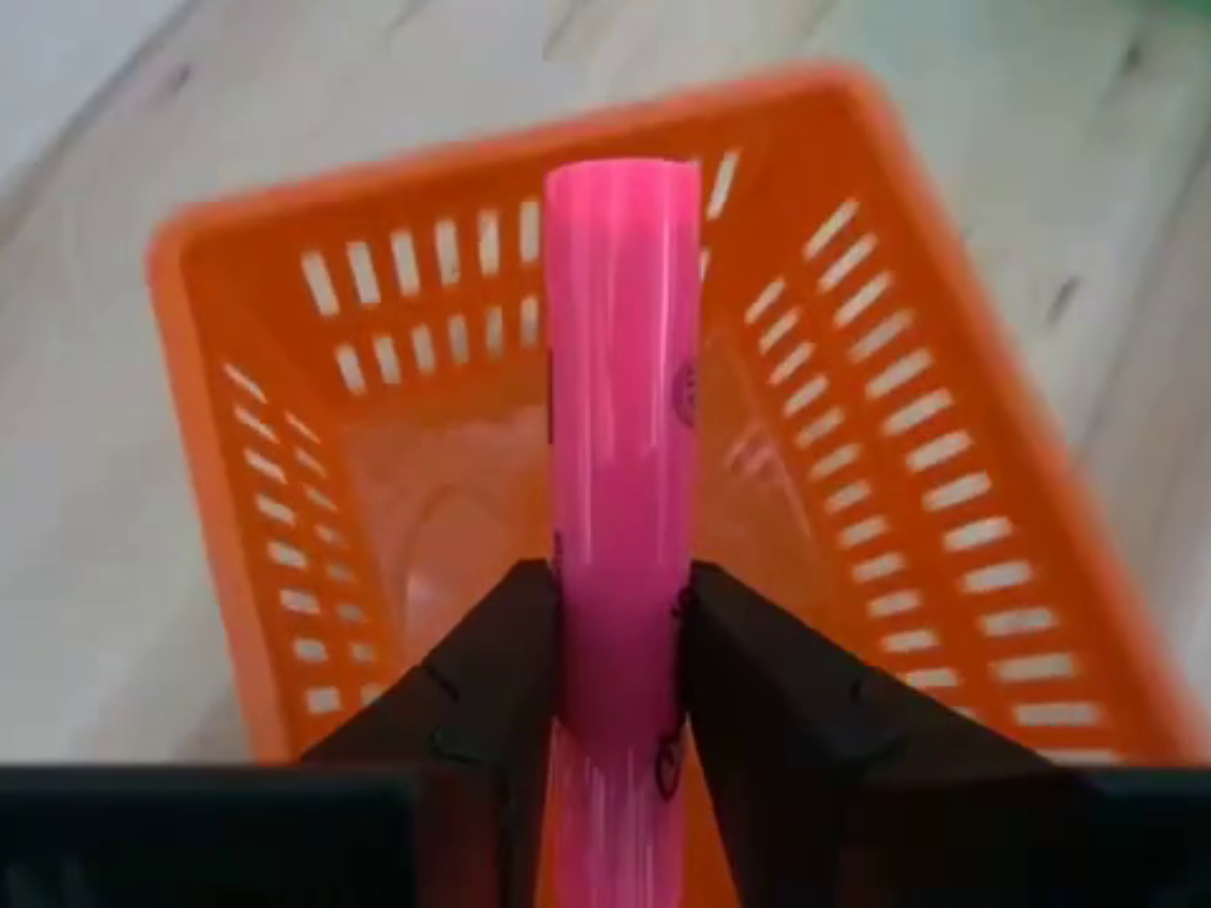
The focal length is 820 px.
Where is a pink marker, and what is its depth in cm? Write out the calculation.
Position in the image: (624, 203)
Edge pixels: (556, 533), (690, 533)
Apparent size = 690 - 556 = 134 px
Real size ≈ 1.5 cm
Depth = focal length · real size / apparent size = 820 · 1.5 / 134 = 9.2 cm
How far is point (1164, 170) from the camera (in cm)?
19.8
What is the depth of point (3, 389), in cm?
16.4
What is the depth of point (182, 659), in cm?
15.2
